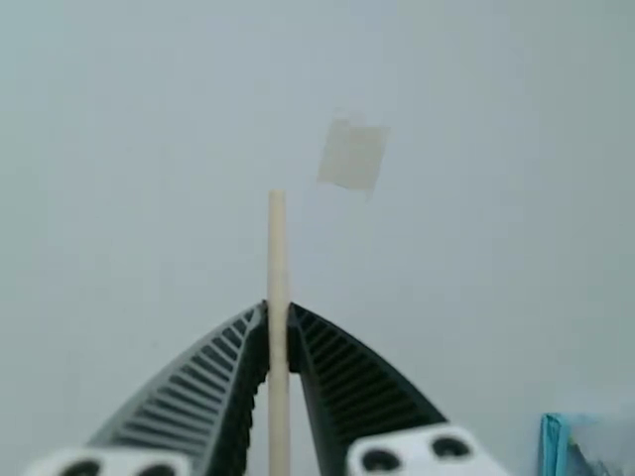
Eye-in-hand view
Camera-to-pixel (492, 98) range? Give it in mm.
351

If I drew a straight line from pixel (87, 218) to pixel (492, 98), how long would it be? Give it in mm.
310

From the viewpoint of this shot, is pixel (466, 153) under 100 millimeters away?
No

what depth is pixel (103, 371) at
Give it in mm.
336

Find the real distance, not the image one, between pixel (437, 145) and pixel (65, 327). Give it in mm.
304

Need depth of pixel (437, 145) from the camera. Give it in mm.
349

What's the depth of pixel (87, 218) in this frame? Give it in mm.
305

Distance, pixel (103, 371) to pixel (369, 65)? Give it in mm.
297

